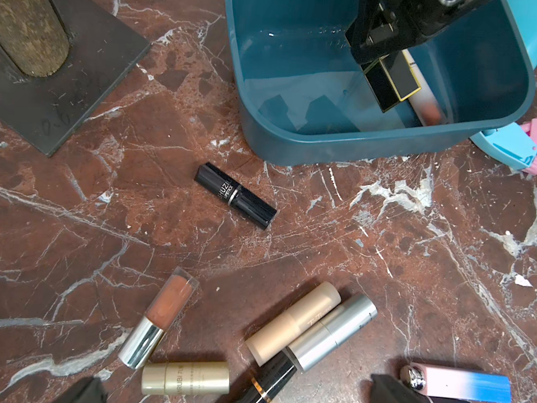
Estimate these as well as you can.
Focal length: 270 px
<question>How far is the beige tube @ <308, 310> beyond where the jaws currently end, along the gripper axis?</question>
<answer>10.8 centimeters</answer>
<question>Quick check: fingertips to the lipstick @ <210, 177>, along the approach axis, how far?</question>
<answer>16.7 centimeters</answer>
<question>Does the direction the gripper faces take it within 2 centimeters of the lipstick @ <210, 177>? Write 1 for yes and 0 for no.</question>
<answer>0</answer>
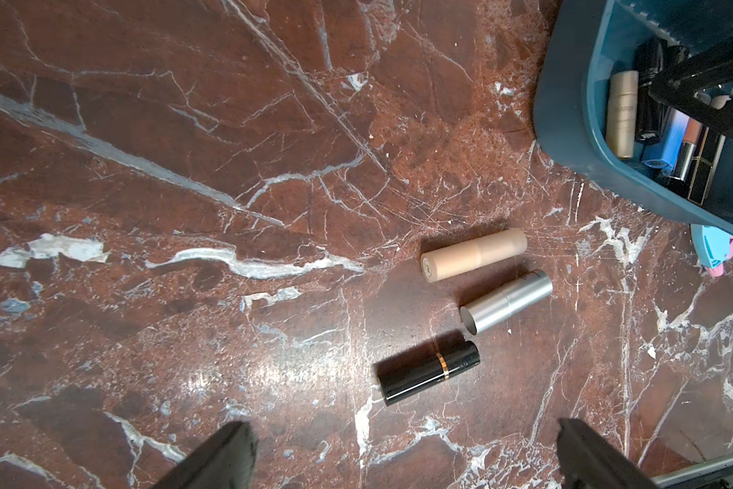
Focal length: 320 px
<question>How far is the black tube @ <442, 366> beyond where the jaws currently end, along the gripper axis?</question>
<answer>11.6 centimeters</answer>
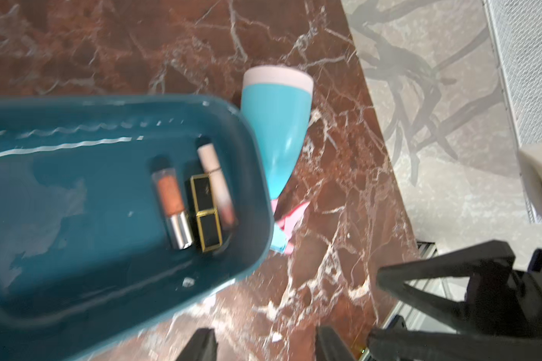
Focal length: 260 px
<question>How far is the black-and-gold square lipstick case @ <206, 212> beyond where the jaws currently end, along the gripper axis?</question>
<answer>17.4 centimeters</answer>
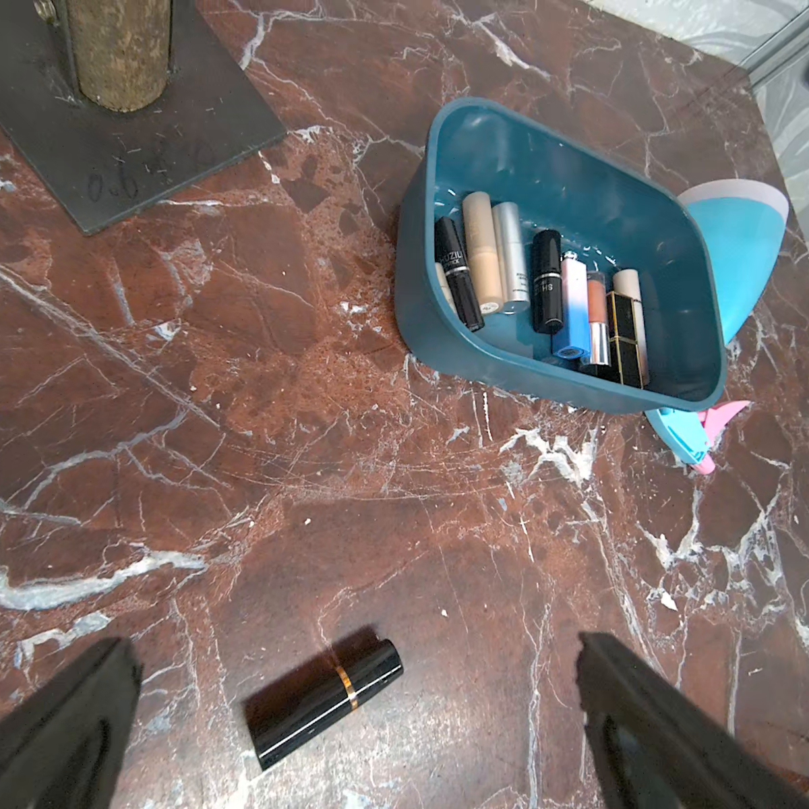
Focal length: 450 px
<question>How far is the teal storage box @ <493, 153> beyond where the jaws currently end, along the gripper axis?</question>
<answer>29.3 centimeters</answer>
